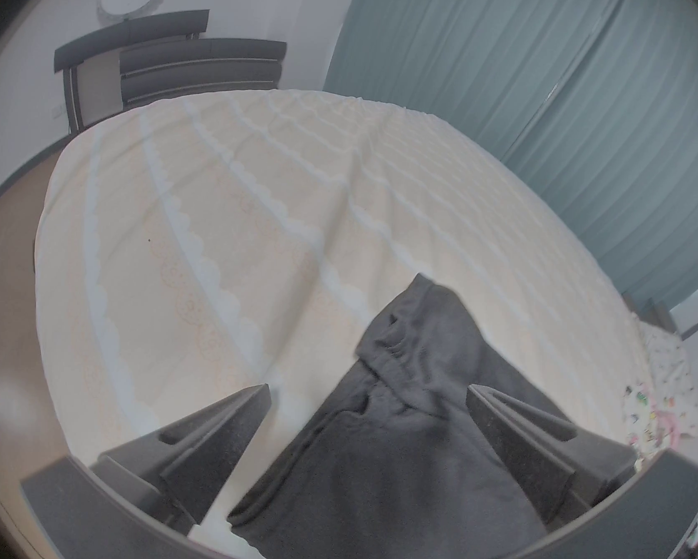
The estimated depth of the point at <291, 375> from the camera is 111 millimeters.
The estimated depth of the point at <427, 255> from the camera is 204 millimeters.
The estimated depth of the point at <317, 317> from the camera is 135 millimeters.
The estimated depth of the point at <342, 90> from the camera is 1564 millimeters.
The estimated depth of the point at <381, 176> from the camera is 263 millimeters.
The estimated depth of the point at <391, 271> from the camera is 176 millimeters.
